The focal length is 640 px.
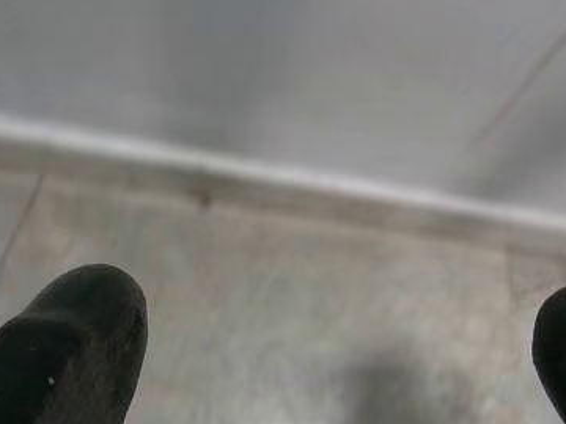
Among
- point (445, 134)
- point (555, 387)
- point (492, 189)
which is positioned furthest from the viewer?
point (492, 189)

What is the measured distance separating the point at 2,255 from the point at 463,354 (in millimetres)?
504

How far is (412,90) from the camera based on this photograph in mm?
506

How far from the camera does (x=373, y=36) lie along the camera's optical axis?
1.474ft

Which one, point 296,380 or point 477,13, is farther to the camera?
point 296,380

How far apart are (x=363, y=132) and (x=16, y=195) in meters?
0.369

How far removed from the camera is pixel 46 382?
6.6 cm

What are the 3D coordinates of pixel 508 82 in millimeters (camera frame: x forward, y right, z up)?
(484, 170, 97)

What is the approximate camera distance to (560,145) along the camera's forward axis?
56.2 centimetres

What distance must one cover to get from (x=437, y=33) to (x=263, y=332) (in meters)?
0.365

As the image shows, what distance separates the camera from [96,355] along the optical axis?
0.260 feet

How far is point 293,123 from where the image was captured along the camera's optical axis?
57.3 centimetres

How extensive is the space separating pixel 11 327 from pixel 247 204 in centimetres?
63.7

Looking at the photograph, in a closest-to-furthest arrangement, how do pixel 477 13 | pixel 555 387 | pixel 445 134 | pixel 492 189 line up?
pixel 555 387
pixel 477 13
pixel 445 134
pixel 492 189

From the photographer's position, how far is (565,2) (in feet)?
1.302

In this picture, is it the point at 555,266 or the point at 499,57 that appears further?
the point at 555,266

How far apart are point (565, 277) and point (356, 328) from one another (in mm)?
276

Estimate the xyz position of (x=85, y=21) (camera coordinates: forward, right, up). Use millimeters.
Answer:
(469, -140, 135)

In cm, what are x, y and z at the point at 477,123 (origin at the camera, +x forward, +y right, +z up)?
(54.1, 16.4, 7.4)

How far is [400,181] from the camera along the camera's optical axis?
2.177 ft

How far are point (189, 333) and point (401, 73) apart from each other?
0.345 metres

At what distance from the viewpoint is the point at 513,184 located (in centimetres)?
64.6

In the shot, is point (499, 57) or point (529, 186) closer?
point (499, 57)
